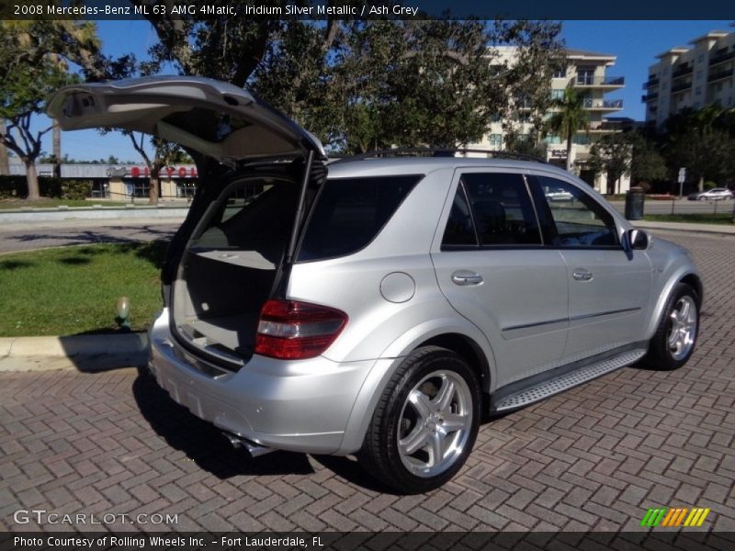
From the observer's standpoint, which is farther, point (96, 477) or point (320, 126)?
point (320, 126)

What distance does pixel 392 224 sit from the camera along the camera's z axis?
317 centimetres

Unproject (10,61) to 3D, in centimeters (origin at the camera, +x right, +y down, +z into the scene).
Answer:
(-522, -314, 883)

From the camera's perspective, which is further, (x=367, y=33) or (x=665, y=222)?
(x=665, y=222)

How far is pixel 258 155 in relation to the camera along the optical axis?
357 cm

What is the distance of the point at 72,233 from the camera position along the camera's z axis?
61.0 feet

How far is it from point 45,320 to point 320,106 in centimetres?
444

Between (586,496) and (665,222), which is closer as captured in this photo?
(586,496)

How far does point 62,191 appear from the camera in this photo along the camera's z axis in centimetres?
4441

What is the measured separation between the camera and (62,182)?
44562 mm

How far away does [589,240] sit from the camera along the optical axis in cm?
436

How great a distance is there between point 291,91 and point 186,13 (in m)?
1.69

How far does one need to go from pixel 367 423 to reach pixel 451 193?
1389mm

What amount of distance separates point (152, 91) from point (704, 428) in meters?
3.97

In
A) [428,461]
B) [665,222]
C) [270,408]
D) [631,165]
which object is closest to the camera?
[270,408]

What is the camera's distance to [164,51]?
8672 mm

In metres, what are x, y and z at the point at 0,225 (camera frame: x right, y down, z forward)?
(-13.45, -1.84, 22.11)

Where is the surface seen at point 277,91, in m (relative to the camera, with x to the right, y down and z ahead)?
(-1.26, -2.56, 8.39)

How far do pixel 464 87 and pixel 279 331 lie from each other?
24.9 feet

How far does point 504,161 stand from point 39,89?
30.5m

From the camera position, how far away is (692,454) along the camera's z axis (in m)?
3.69

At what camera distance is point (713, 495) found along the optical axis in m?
3.21

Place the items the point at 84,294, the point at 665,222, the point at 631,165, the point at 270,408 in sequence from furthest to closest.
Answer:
the point at 631,165 → the point at 665,222 → the point at 84,294 → the point at 270,408
